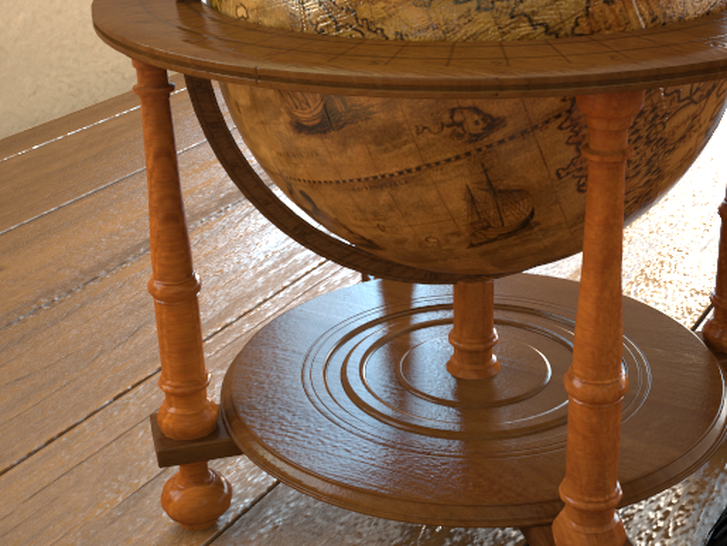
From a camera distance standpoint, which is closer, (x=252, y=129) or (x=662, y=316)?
(x=252, y=129)

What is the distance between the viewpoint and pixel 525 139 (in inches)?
70.2

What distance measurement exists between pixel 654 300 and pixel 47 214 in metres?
1.91

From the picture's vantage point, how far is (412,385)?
2364 millimetres

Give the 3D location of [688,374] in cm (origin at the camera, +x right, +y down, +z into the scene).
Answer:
(62, 19, 237)

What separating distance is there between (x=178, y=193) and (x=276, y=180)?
0.58 feet

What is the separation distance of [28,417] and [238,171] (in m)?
0.96

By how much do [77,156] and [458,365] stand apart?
250cm

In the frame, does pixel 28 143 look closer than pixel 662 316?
No

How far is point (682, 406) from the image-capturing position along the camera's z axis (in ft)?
7.41

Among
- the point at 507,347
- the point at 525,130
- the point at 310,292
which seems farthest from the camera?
the point at 310,292

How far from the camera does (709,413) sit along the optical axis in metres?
2.23

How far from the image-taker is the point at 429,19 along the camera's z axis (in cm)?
172

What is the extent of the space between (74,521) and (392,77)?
126 centimetres

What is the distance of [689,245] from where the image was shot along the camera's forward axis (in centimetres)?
356

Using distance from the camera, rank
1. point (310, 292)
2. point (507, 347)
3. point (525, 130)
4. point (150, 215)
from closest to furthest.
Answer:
point (525, 130) → point (150, 215) → point (507, 347) → point (310, 292)

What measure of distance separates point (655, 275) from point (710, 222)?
0.44 metres

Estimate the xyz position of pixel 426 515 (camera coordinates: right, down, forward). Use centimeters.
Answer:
(10, 39, 201)

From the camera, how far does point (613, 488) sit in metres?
1.87

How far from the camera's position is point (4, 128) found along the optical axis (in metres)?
4.74

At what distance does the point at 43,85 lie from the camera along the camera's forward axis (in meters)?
4.87

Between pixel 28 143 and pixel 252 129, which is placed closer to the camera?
pixel 252 129

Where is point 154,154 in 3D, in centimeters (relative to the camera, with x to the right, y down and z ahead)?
(-35, -20, 209)
